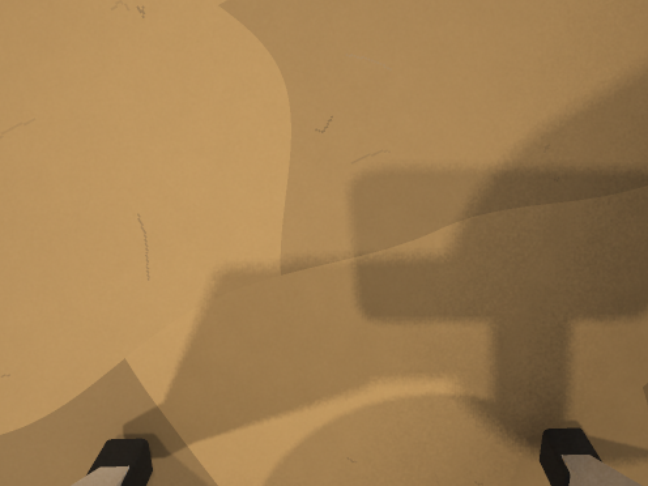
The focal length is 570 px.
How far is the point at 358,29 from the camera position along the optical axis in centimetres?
9.8

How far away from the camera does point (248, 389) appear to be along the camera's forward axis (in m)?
0.120

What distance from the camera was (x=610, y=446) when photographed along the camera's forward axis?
0.408ft

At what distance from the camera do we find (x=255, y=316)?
0.115m

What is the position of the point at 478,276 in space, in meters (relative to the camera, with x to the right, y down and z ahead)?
(0.031, 0.007, 0.112)

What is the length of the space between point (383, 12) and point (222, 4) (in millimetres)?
27

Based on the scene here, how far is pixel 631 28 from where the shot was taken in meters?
0.097

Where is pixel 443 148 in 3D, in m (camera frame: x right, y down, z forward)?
(0.022, -0.017, 0.104)

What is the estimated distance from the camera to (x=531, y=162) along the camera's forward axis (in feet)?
0.343

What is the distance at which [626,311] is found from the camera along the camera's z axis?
0.114 metres

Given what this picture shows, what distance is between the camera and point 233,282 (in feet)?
0.369

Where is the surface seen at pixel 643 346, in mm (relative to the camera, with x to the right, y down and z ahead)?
(68, 22, 116)

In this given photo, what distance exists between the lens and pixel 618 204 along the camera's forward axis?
0.107m

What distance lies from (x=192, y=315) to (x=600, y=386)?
8.8cm
